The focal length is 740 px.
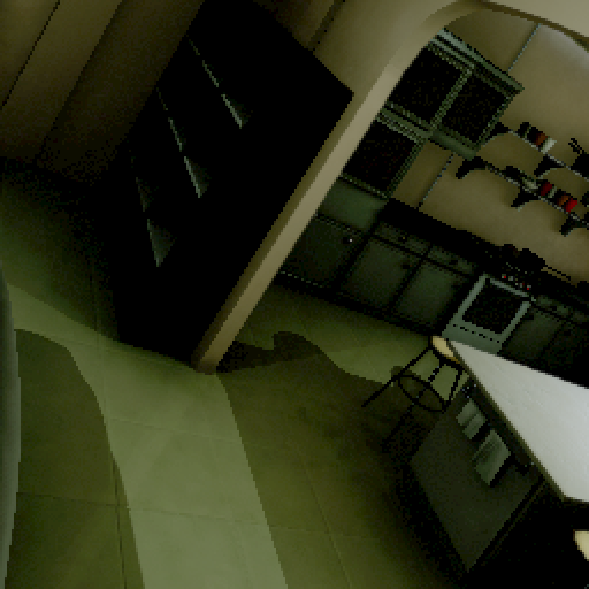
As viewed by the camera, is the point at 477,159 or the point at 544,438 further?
the point at 477,159

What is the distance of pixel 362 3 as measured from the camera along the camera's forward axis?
151 inches

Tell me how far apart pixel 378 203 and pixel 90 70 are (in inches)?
85.7

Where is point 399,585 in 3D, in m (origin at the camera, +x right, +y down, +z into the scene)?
(0.50, 1.29, 3.49)

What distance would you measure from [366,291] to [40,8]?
3026mm

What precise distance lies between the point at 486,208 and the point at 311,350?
8.03ft

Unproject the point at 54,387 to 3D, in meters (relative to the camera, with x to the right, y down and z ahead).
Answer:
(-0.98, 0.37, 3.46)

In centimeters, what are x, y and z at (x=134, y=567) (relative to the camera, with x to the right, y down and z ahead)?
(-52, 93, 288)

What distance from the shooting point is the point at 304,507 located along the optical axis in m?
3.62

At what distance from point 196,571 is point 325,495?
0.93 meters

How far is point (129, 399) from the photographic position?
3648 millimetres

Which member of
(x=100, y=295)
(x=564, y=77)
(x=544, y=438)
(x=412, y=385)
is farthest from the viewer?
(x=564, y=77)

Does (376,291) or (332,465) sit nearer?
(332,465)

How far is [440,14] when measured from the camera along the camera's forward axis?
321cm

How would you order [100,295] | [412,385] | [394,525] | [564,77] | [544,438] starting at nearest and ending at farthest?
[544,438]
[394,525]
[100,295]
[412,385]
[564,77]

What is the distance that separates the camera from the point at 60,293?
13.4 feet

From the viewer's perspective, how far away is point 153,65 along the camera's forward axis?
5029mm

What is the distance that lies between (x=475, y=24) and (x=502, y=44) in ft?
1.09

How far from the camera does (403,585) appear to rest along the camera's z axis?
11.5 feet

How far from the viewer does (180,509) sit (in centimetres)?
322

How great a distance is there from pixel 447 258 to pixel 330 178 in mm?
2567

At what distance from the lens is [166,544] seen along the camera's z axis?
9.95 feet

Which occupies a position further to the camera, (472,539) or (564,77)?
(564,77)
